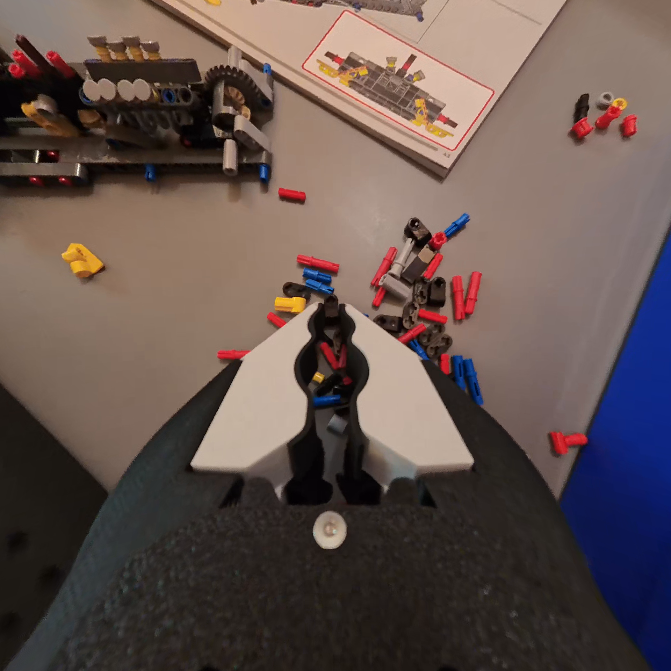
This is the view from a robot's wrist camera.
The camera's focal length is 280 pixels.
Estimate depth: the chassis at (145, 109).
Around 14.5 centimeters.

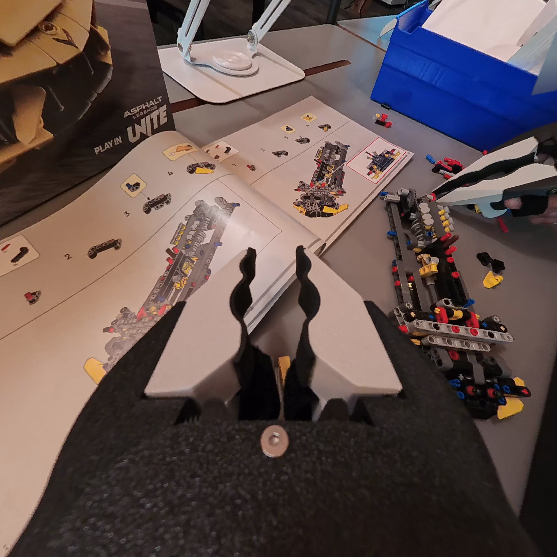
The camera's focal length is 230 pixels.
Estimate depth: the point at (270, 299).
Around 17.8 centimeters.

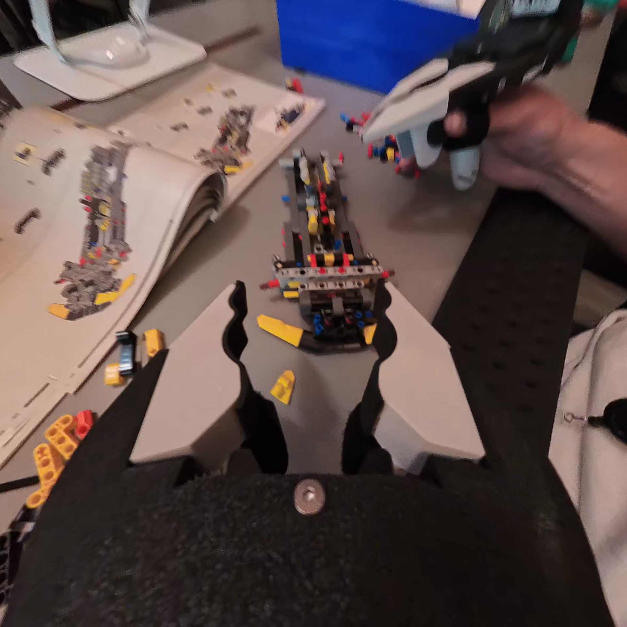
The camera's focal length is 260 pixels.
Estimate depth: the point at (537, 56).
Around 18.8 centimeters.

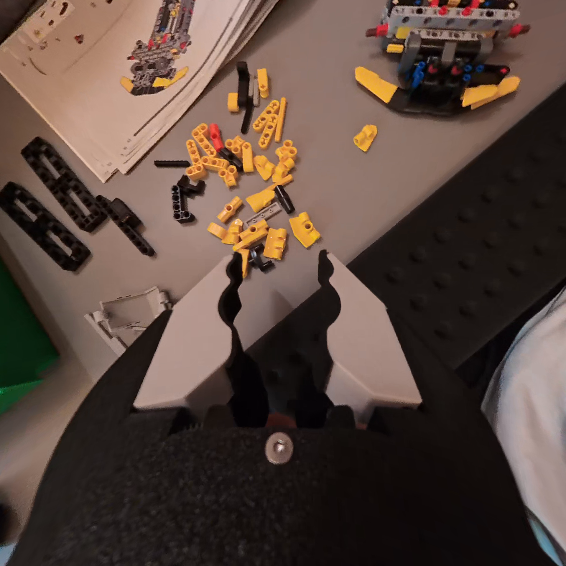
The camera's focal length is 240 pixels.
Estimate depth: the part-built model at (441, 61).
Around 16.6 centimeters.

